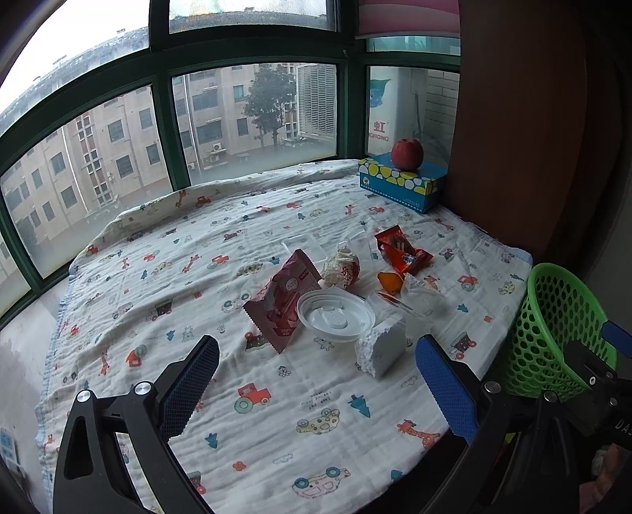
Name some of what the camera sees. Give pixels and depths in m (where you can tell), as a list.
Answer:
- red apple (408, 154): 0.518 m
- blue tissue box (403, 184): 0.546 m
- white foam block (381, 344): 0.245 m
- orange snack bag (401, 251): 0.399 m
- pink wrapper (283, 303): 0.320 m
- brown wooden panel (514, 138)

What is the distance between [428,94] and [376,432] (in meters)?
1.44

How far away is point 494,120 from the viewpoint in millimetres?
337

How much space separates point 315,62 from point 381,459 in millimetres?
962

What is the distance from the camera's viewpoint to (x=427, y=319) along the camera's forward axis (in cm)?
31.8

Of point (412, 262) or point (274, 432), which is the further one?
point (412, 262)

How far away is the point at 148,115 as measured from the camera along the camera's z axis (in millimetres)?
430

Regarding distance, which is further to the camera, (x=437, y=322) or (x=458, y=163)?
(x=458, y=163)

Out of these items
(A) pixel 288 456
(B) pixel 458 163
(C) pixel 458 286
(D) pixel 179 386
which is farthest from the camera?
(B) pixel 458 163

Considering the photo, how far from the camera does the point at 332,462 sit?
0.19 metres

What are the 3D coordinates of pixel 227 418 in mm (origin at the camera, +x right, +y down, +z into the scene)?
(-101, 171, 227)

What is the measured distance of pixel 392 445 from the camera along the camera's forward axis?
0.19 metres

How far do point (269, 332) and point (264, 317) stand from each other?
0.069 feet

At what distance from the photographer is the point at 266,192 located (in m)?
0.68

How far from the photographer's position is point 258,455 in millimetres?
196

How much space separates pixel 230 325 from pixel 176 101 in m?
0.60

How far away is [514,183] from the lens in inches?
14.45

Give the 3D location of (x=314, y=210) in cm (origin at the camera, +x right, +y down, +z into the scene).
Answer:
(-0.4, -14.1, 57.9)
